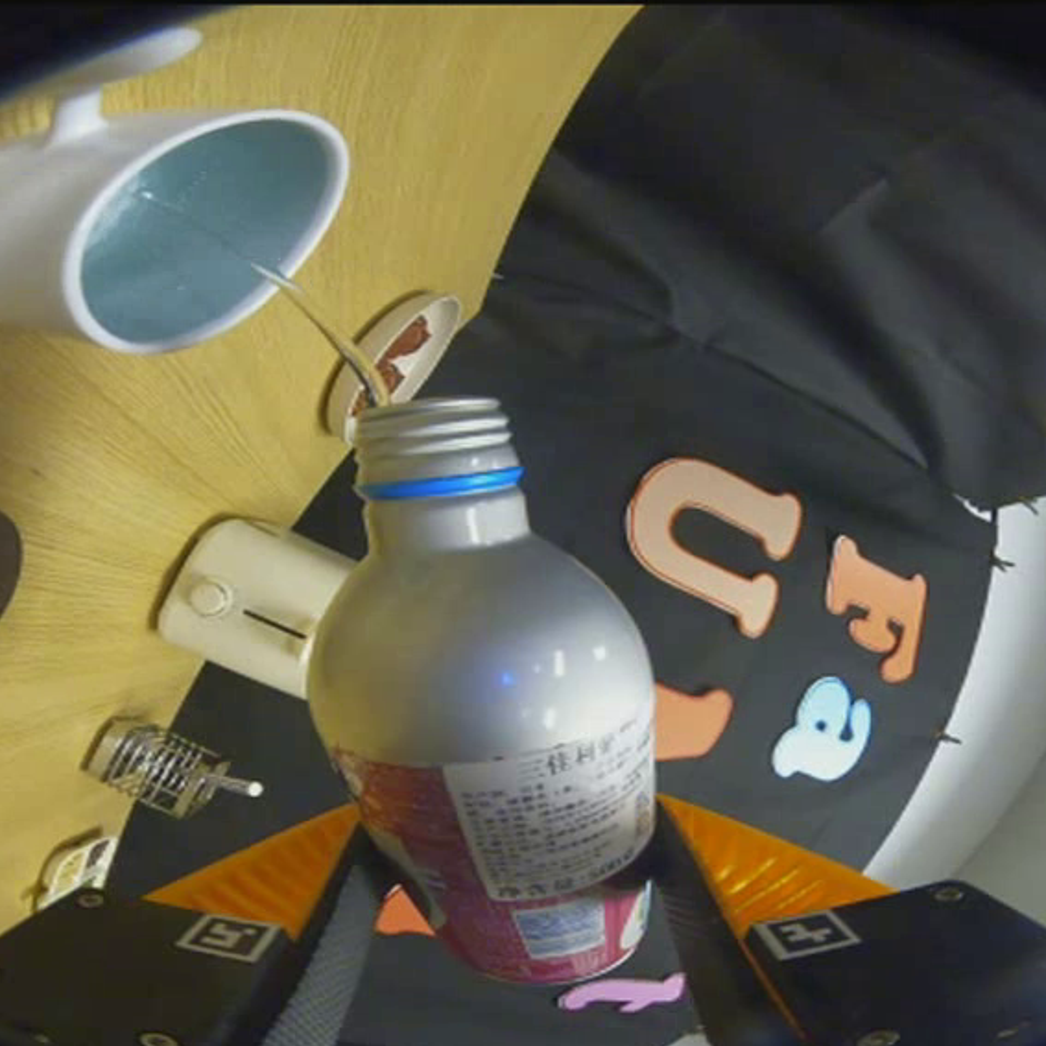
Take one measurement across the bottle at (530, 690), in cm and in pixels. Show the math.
Physical size ≈ 6.3 cm
Edge pixels: (308, 695), (651, 688)
Size in the image = √((651 − 308)² + (695 − 688)²) = 343 px
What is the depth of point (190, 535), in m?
0.419
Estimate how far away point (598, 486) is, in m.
0.865
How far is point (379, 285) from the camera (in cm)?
44.4
